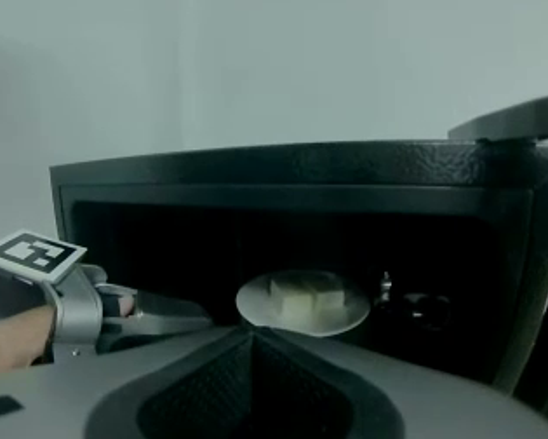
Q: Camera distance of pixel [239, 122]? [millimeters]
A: About 611 millimeters.
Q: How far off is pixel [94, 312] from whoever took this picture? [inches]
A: About 5 inches.
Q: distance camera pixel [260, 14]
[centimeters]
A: About 53 centimeters.
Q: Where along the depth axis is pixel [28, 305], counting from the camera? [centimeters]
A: About 12 centimeters.
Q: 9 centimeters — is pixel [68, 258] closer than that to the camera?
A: No.
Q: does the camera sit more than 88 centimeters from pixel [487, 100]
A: No.
